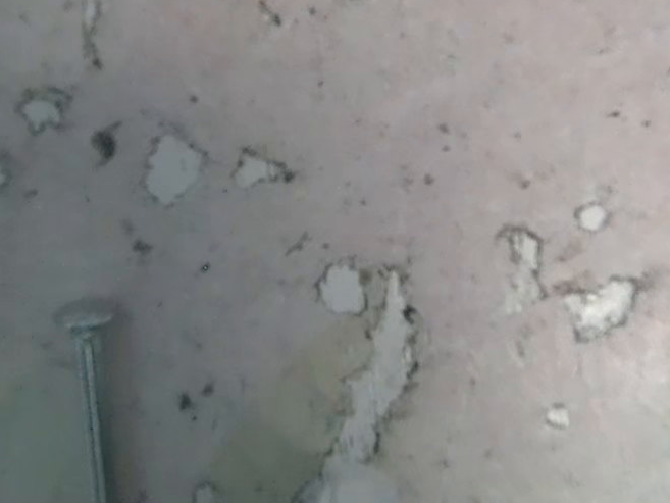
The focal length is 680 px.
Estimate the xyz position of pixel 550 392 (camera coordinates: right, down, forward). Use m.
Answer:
(0.028, 0.017, 0.092)

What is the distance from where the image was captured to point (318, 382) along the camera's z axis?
9.0cm

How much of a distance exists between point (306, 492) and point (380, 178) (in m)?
0.04

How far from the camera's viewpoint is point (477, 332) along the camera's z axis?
8.9cm

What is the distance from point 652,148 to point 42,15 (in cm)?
7.3

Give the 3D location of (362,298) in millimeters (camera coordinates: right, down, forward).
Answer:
(4, 5, 87)

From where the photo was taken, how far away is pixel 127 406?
0.09 m

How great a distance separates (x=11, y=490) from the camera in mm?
94

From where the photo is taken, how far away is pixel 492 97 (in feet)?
0.26

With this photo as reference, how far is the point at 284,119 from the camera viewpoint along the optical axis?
3.15 inches

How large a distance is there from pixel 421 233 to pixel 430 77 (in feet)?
0.06

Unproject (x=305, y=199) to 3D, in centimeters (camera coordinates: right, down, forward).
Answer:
(-0.4, -0.6, 8.3)

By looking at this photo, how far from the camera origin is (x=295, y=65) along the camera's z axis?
7.8 cm

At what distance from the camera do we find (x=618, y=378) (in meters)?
0.09

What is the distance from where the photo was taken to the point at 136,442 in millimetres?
92

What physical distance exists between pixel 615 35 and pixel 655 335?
0.121 ft

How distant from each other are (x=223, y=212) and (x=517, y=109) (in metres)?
0.04
